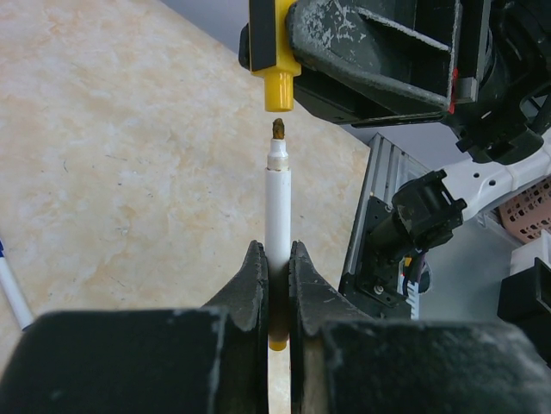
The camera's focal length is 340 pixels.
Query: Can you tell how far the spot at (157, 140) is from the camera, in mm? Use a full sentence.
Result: Along the camera's viewing axis, the spot at (157, 140) is 450 millimetres out.
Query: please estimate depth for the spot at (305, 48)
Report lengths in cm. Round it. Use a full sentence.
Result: In this image, the depth of the spot at (305, 48) is roughly 9 centimetres.
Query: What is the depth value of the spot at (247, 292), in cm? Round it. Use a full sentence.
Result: The spot at (247, 292) lies at roughly 9 centimetres from the camera.
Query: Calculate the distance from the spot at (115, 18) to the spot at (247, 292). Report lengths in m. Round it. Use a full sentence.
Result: The actual distance between the spot at (115, 18) and the spot at (247, 292) is close to 0.62 metres.
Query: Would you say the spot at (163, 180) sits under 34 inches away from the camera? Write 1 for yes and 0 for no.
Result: 1
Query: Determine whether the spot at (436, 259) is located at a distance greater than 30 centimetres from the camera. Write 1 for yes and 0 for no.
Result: 1
